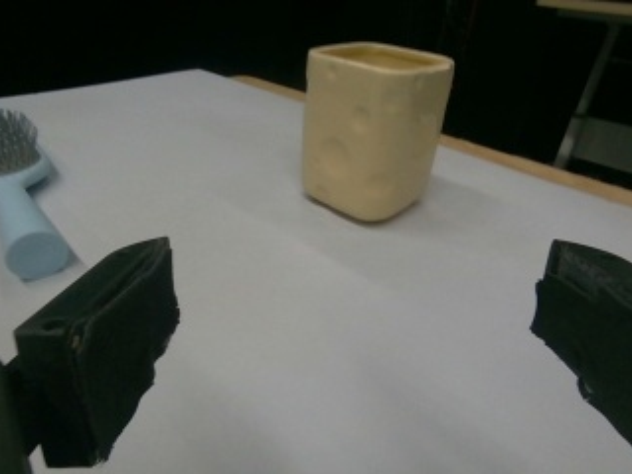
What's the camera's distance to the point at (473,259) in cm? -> ~29.1 cm
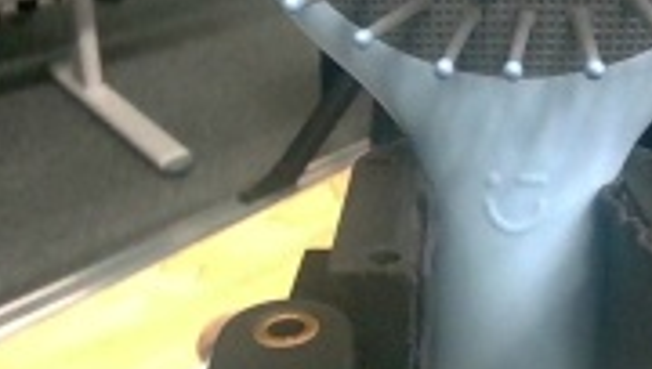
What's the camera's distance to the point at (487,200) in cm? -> ~8.7 cm
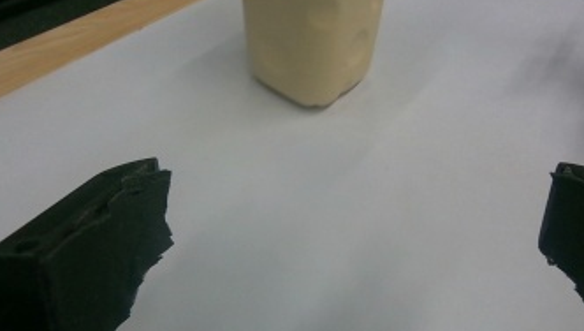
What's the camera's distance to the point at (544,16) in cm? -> ~40.7 cm
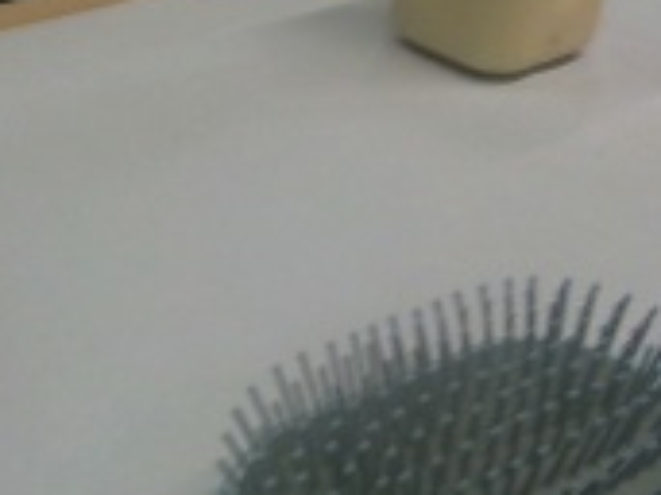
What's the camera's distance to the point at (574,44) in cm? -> ~41.3 cm
